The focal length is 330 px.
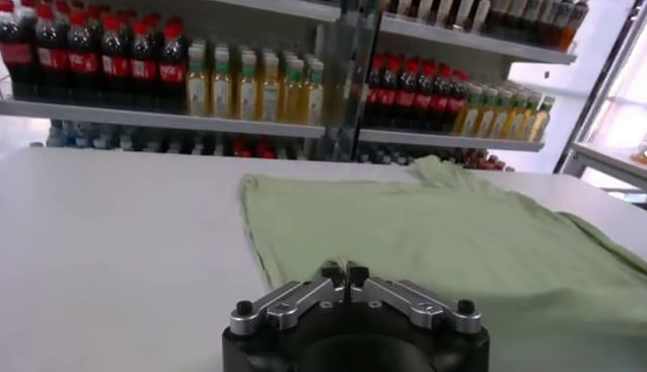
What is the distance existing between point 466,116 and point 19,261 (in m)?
1.294

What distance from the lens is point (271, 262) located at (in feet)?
1.245

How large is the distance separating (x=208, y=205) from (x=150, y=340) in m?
0.218

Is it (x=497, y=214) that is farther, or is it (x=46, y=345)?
(x=497, y=214)

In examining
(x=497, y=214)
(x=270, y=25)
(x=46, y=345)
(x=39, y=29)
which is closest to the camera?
(x=46, y=345)

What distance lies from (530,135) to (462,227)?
1.089 meters

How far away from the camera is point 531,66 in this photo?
1.569 meters

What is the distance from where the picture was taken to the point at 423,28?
107.5cm

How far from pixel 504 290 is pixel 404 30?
0.924m

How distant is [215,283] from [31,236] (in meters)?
0.208

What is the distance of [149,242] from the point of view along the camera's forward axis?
0.378 metres

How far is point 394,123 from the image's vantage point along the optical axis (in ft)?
3.967

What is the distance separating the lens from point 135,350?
26.3 cm

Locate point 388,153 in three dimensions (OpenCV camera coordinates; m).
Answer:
(0.277, -0.137, 1.411)

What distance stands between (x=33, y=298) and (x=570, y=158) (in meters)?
1.606

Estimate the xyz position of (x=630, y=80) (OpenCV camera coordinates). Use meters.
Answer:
(2.075, -0.712, 2.219)

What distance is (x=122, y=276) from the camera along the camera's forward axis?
328 millimetres

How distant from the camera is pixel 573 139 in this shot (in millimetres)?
1291

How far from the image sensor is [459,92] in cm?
120.4

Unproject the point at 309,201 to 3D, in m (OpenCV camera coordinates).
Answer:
(-0.021, 0.024, 0.520)

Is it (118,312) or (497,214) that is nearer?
(118,312)

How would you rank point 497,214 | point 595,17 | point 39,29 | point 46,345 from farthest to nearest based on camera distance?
point 595,17 > point 39,29 > point 497,214 > point 46,345

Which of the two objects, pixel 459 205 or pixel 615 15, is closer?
pixel 459 205
